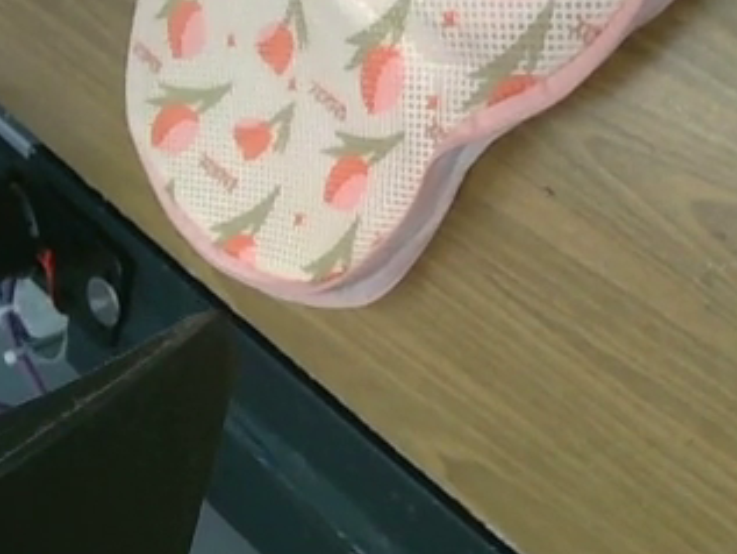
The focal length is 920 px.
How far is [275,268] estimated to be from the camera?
400 mm

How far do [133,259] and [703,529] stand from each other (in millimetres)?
347

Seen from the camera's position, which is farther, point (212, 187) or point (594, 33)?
point (212, 187)

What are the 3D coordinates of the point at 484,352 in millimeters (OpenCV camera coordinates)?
(49, 31, 381)

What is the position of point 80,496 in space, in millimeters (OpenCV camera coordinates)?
(-31, 24, 107)

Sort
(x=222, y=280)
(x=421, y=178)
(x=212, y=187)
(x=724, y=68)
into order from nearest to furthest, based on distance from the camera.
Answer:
(x=724, y=68)
(x=421, y=178)
(x=212, y=187)
(x=222, y=280)

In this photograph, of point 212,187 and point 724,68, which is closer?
point 724,68

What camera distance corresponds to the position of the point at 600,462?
357mm

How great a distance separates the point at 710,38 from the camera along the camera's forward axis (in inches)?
10.79

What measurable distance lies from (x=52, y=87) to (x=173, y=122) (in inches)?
6.26

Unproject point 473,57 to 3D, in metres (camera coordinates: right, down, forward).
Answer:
(0.036, -0.075, 0.305)

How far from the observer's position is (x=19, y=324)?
0.66 meters

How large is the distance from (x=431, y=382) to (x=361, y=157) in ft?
0.36

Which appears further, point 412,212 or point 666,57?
point 412,212

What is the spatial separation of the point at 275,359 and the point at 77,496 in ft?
1.24

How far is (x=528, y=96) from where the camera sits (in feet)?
0.98

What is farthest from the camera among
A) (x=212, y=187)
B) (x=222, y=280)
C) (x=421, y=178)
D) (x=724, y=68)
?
(x=222, y=280)

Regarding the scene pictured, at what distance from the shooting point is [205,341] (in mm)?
144

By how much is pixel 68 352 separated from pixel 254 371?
0.18 metres

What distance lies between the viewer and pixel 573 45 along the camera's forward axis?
0.28 meters

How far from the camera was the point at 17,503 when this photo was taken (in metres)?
0.10

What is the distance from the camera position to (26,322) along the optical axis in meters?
0.65

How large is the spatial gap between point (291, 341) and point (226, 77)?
0.14m
